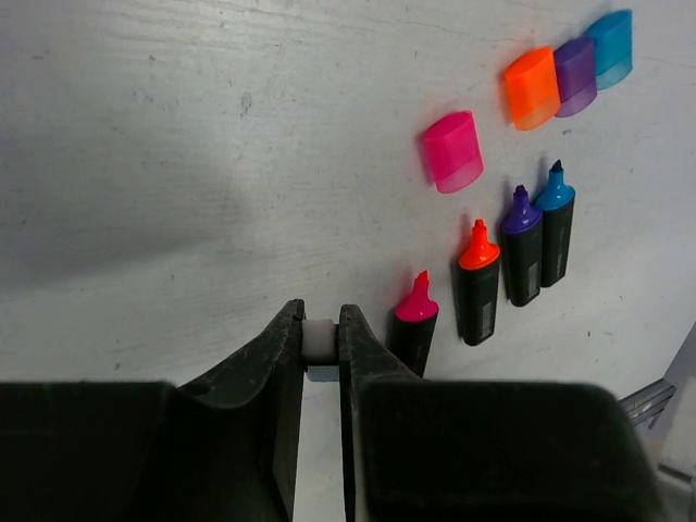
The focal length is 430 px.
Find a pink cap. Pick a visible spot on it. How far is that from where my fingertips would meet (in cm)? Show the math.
Where the fingertips would meet: at (324, 313), depth ≈ 14.9 cm
Pink cap: at (450, 141), depth ≈ 19.1 cm
Ahead = object depth − fingertip depth = 19.1 − 14.9 = 4.2 cm
Right of the fingertips ≈ 5.5 cm
Down from the fingertips ≈ -7.2 cm
Distance = √(ahead² + right² + down²) = √(4.2² + 5.5² + (-7.2)²) = 10.0 cm
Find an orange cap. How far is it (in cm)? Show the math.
Location: (530, 76)
Edge pixels: (526, 53), (538, 125)
Apparent size = √((538 − 526)² + (125 − 53)²) = 73 px
Physical size ≈ 3.5 cm
Depth = focal length × physical size / apparent size = 430 × 3.5 / 73 = 20.6 cm
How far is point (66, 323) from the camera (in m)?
0.158
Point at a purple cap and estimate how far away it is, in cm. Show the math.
Location: (573, 57)
Edge pixels: (574, 40), (576, 112)
Apparent size = √((576 − 574)² + (112 − 40)²) = 72 px
Physical size ≈ 3.5 cm
Depth = focal length × physical size / apparent size = 430 × 3.5 / 72 = 20.9 cm
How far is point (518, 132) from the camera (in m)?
0.230
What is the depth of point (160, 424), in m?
0.039
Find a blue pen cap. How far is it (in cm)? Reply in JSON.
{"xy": [612, 32], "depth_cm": 21.2}
